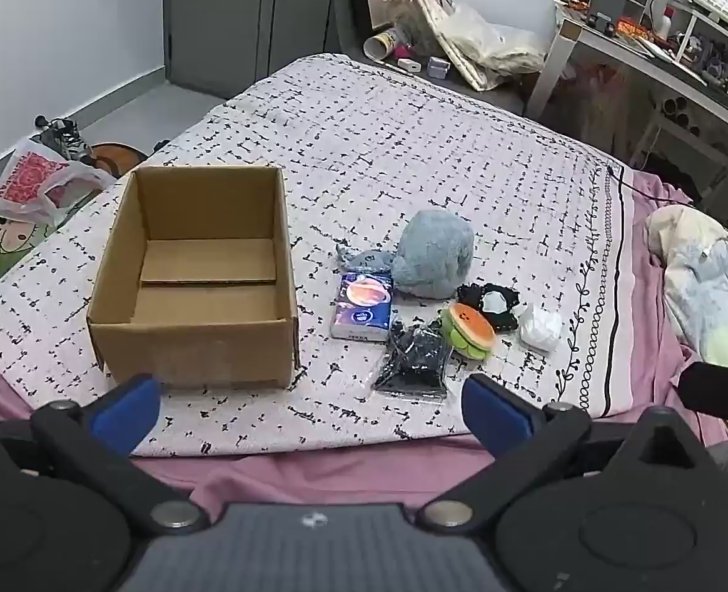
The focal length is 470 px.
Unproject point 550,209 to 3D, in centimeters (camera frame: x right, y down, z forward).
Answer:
(27.2, -11.9, 62.7)

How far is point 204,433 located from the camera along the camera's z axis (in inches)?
13.52

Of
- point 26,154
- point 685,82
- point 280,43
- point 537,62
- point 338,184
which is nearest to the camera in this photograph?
point 338,184

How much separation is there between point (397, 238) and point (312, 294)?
13.6 centimetres

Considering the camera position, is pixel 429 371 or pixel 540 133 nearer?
pixel 429 371

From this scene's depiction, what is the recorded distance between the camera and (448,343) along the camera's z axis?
41.5 cm

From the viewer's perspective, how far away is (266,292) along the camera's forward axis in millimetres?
454

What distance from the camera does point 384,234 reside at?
0.546m

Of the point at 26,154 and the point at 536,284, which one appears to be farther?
the point at 26,154

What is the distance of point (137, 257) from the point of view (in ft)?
1.411

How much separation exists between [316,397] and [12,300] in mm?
322

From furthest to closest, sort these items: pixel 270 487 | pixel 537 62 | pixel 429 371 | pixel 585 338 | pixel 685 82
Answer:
1. pixel 537 62
2. pixel 685 82
3. pixel 585 338
4. pixel 429 371
5. pixel 270 487

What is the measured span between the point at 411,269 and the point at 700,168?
118.4 cm

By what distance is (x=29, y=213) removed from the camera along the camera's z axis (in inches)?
38.90

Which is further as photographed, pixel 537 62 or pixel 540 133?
pixel 537 62

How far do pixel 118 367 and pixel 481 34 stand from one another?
1070 millimetres

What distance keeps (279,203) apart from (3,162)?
1272mm

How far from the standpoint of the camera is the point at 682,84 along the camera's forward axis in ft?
2.276

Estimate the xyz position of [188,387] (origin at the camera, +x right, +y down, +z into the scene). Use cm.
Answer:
(-14.8, 8.0, 37.2)

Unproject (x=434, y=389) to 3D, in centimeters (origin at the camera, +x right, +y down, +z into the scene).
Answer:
(6.3, 8.2, 39.8)

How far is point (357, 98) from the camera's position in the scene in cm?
77.3

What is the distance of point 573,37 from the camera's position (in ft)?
2.387

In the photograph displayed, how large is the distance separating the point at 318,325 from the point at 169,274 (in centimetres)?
16.2
